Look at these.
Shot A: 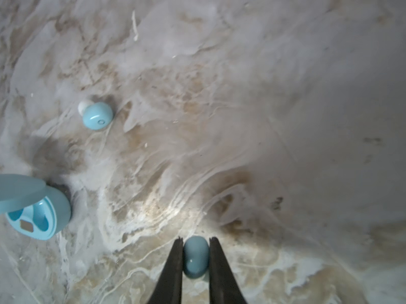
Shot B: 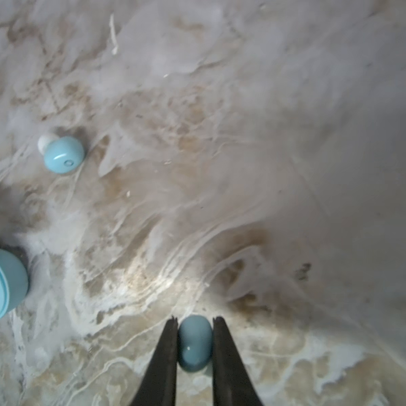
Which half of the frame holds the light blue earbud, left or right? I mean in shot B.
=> left
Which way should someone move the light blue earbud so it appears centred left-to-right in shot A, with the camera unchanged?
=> right
